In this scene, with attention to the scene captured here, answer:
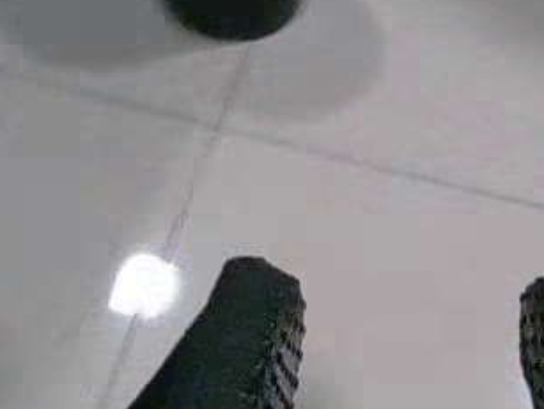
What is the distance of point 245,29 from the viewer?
3.104 feet

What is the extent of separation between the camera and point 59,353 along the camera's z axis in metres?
0.742

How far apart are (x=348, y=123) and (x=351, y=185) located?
0.092 meters

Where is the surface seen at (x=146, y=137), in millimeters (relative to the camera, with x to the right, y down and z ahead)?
(-146, -79, 887)

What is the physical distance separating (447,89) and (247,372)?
905 mm

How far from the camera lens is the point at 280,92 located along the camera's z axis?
924 millimetres

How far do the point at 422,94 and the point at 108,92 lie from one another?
15.44 inches

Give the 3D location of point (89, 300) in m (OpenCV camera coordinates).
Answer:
(-0.186, 0.100, 0.774)

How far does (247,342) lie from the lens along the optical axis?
0.245 feet

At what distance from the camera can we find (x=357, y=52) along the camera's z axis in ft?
3.156

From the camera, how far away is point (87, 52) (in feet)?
3.120

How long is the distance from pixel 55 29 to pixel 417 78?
46.7cm

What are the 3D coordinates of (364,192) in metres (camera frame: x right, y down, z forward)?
(0.111, -0.015, 0.847)

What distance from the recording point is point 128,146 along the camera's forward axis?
881 millimetres

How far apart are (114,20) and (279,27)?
8.39 inches

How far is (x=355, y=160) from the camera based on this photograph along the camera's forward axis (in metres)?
0.871

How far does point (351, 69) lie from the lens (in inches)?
37.20

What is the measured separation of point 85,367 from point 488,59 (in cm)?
63.6
